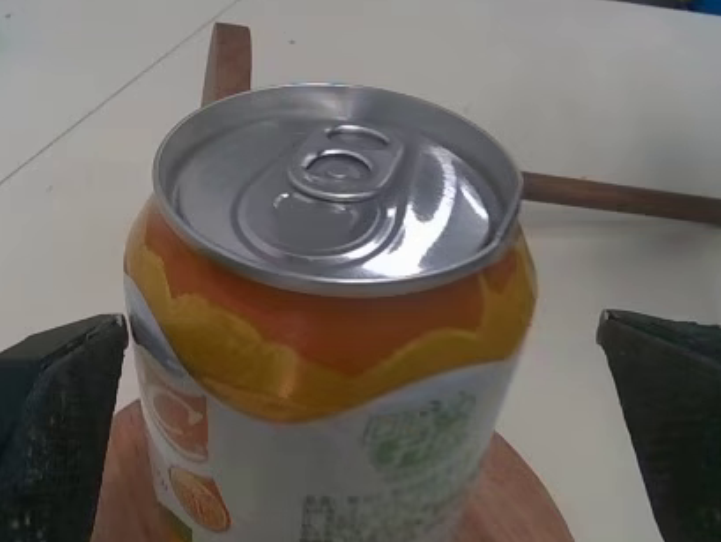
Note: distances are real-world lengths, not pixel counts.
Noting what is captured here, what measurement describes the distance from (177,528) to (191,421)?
3.3 cm

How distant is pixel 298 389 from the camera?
0.08 metres

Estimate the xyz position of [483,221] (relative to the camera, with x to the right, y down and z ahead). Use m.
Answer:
(0.016, -0.007, 0.095)

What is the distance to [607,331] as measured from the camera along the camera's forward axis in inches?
3.92

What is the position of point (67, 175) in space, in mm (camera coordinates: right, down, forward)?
(-132, -43, 306)

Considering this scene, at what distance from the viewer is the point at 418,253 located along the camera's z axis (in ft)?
0.29

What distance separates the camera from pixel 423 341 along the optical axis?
0.09 meters

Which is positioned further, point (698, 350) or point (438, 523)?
point (438, 523)

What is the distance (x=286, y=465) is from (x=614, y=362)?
0.05 metres

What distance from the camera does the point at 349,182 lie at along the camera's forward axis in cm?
9.8

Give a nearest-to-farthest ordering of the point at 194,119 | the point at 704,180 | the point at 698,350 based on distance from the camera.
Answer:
the point at 698,350 < the point at 194,119 < the point at 704,180

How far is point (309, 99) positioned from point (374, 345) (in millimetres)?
49

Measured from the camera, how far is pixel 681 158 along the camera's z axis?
368 mm

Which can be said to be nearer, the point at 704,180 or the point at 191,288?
the point at 191,288

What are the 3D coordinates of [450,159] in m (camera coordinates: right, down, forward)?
(0.013, -0.017, 0.107)

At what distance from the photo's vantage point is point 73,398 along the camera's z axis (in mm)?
77

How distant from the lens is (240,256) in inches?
3.23

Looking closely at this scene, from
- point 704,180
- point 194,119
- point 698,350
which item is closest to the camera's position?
point 698,350

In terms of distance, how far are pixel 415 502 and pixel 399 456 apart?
0.53 inches

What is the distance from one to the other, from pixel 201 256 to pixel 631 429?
62 mm

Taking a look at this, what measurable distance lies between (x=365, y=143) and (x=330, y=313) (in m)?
0.04

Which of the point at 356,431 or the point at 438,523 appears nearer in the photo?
the point at 356,431

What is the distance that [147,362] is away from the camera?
3.75 inches
